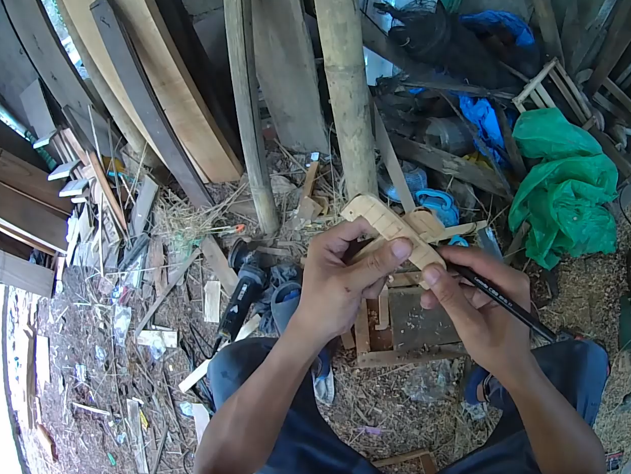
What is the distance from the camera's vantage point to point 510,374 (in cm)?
19.5

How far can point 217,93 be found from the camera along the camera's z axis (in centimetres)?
92.6

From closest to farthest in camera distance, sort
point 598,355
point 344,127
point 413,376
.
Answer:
1. point 598,355
2. point 344,127
3. point 413,376

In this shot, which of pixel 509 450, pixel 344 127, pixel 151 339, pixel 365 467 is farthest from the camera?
pixel 151 339

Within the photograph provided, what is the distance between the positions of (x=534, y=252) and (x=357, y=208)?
626 millimetres

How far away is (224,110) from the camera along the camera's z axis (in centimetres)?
96.9

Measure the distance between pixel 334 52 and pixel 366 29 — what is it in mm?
339

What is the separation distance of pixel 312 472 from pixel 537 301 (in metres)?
0.71

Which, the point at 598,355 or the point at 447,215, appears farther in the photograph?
the point at 447,215

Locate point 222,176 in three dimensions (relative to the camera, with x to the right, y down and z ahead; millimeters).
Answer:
(-324, -204, 1024)

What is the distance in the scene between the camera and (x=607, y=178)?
514 millimetres

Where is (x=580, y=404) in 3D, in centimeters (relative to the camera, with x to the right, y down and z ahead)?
(30.0, 20.0, 22.5)

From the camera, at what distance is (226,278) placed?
35.27 inches

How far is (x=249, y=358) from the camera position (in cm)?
35.2

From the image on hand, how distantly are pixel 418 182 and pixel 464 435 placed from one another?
2.320ft

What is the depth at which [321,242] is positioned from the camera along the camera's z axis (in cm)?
26.0

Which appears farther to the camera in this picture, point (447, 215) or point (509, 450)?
point (447, 215)

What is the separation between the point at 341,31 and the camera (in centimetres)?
48.6

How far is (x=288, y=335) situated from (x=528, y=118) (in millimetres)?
784

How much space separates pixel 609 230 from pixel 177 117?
1235 millimetres

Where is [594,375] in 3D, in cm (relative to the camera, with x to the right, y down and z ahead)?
(32.3, 16.8, 23.1)

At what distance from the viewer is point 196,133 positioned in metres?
0.84
